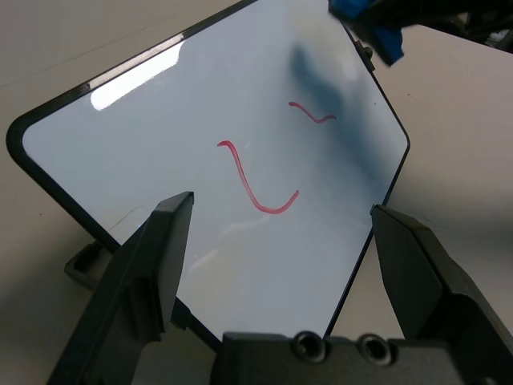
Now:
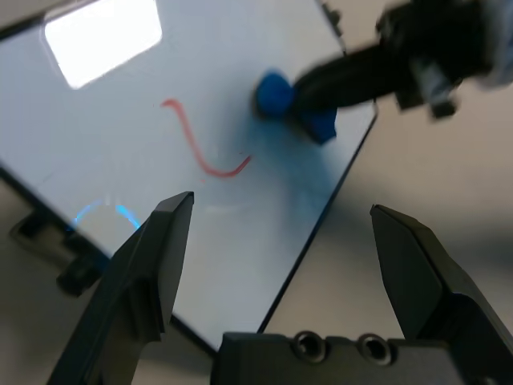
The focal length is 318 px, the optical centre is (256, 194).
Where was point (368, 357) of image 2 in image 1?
on the gripper
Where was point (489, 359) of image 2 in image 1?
on the gripper
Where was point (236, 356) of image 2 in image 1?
on the gripper
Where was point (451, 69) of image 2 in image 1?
moved
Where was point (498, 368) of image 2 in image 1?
on the gripper
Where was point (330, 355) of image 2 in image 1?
on the gripper
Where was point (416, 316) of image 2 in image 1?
on the gripper
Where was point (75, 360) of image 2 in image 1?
on the gripper
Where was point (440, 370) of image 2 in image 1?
on the gripper
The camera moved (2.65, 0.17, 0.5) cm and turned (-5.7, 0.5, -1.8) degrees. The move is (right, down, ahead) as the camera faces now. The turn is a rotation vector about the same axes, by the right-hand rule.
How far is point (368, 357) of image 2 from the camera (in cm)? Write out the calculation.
Match in image 1: it moves with the camera, so can't triangulate
Depth ≈ 5.8 cm
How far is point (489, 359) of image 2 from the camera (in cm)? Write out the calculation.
Match in image 1: it moves with the camera, so can't triangulate
Depth ≈ 7.0 cm
